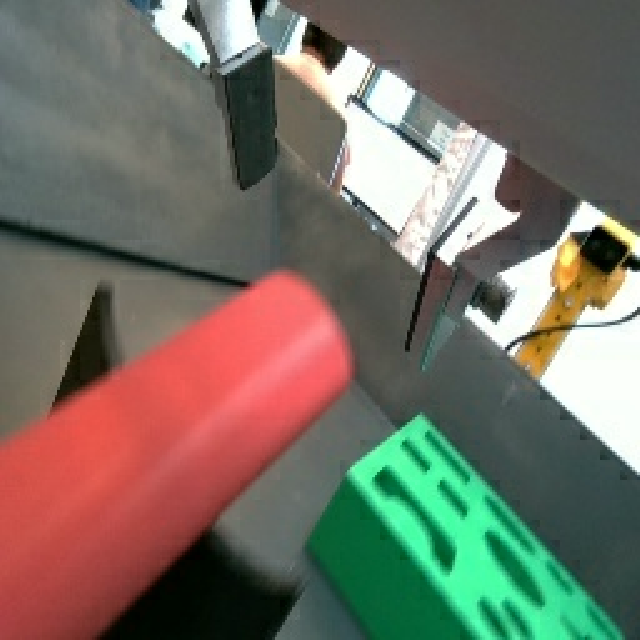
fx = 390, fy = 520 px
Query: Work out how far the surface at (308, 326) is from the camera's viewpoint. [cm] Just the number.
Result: 14.1
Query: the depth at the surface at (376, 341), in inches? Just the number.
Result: 21.6
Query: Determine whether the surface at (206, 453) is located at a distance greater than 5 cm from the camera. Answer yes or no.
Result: yes
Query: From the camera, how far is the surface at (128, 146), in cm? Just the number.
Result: 38.3
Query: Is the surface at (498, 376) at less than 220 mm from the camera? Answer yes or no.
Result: no
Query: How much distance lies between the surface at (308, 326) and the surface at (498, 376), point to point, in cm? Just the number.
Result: 43.0
